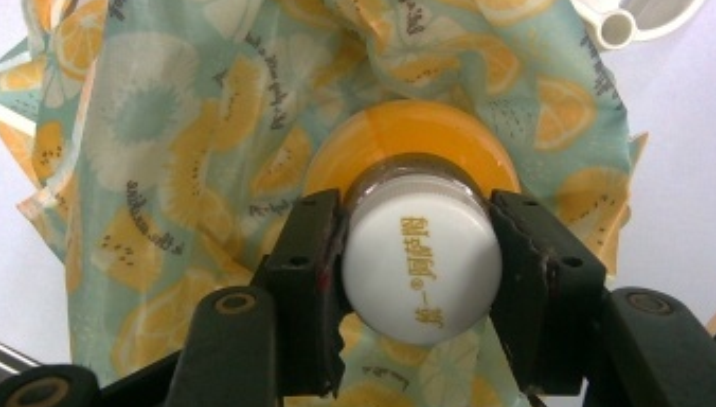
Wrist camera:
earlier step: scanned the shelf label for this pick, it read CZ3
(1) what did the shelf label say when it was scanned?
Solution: the shelf label read CZ3.
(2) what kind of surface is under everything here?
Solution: a plain, pale whitish surface
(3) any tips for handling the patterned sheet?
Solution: pinch a loose edge and lift gently
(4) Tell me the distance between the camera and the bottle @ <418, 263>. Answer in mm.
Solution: It's roughly 90 mm from the lens.
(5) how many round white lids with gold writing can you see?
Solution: just one
